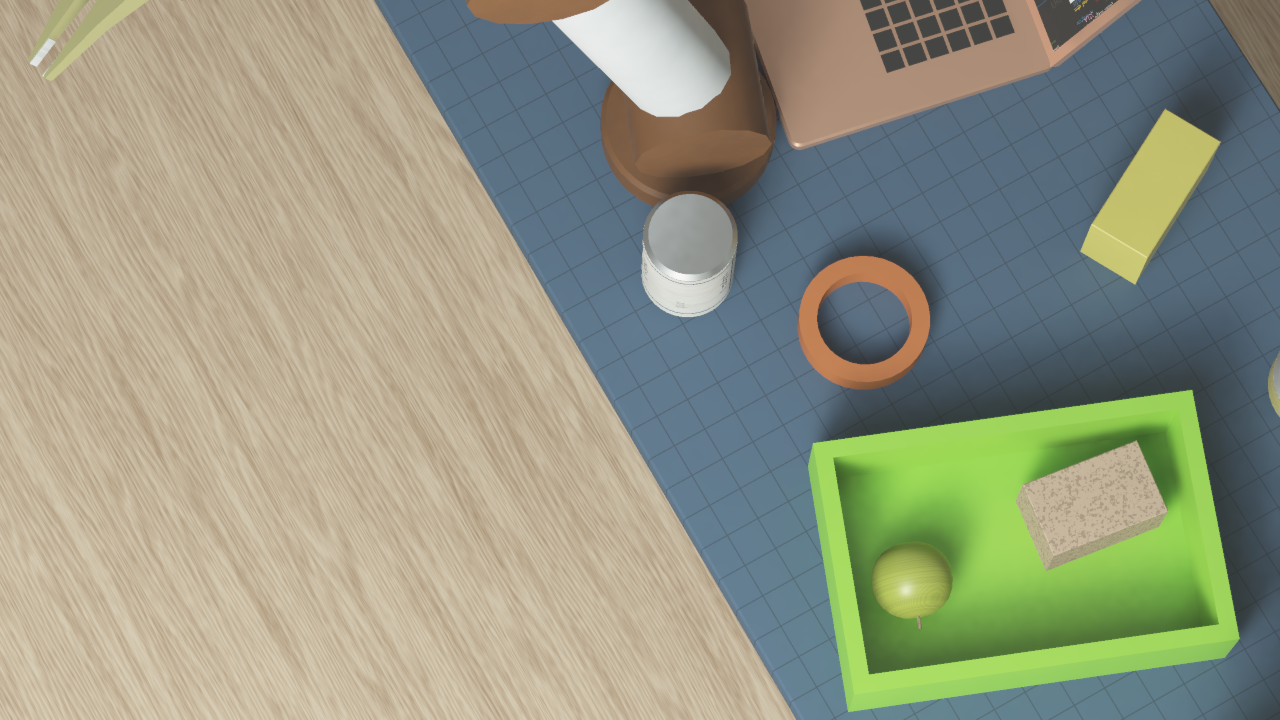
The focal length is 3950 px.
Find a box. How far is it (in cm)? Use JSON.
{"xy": [1150, 196], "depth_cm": 313.0}
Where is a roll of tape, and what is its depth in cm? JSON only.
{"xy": [878, 276], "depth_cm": 316.6}
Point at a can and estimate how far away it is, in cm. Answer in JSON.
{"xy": [689, 253], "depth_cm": 307.6}
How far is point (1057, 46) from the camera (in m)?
3.214
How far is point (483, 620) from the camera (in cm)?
382.2
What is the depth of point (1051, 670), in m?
3.047
